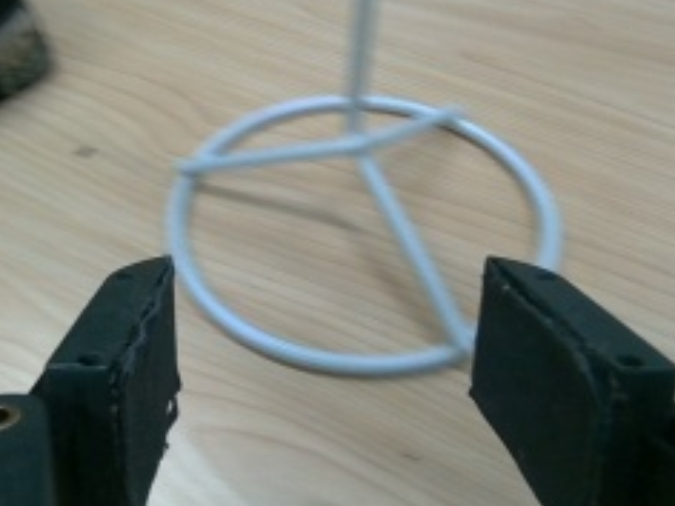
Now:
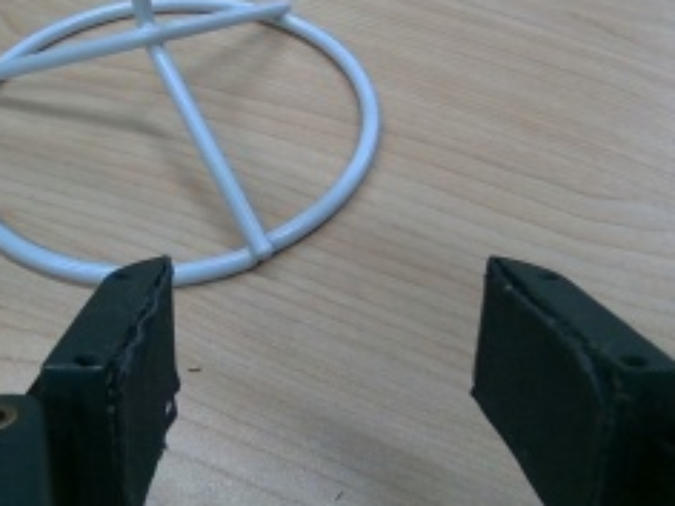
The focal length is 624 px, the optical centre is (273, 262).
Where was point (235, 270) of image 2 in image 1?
[439, 364]
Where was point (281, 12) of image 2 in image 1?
[455, 117]
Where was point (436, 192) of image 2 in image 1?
[615, 299]
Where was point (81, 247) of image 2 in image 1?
[293, 332]
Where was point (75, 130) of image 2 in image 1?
[276, 219]
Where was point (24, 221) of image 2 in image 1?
[242, 304]
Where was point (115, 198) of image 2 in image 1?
[320, 287]
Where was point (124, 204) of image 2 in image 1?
[329, 293]
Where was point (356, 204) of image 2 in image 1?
hidden
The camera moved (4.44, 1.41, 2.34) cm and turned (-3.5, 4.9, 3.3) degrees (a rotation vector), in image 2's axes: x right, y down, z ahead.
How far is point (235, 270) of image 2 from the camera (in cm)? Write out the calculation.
In image 1: (439, 364)
Lens distortion: small
Without the rotation = (439, 364) rotated by (3.5, -4.9, -3.3) degrees = (386, 316)
Shift in x = 386 - 235 = 151 px
Pixels from centre = 386 - 273 = 113 px
Depth = (focal length * move right - pixels from centre * move ahead) / shift = (624 * 4.44 - 113 * 2.34) / 151 = (2770.56 - 264.42) / 151 = 2506.14 / 151 = 16.6 cm
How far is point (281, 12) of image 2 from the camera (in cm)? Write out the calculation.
In image 1: (455, 117)
Lens distortion: small
Without the rotation = (455, 117) rotated by (3.5, -4.9, -3.3) degrees = (391, 71)
Shift in x = 391 - 281 = 110 px
Pixels from centre = 391 - 273 = 118 px
Depth = (focal length * move right - pixels from centre * move ahead) / shift = (624 * 4.44 - 118 * 2.34) / 110 = (2770.56 - 276.12) / 110 = 2494.44 / 110 = 22.7 cm
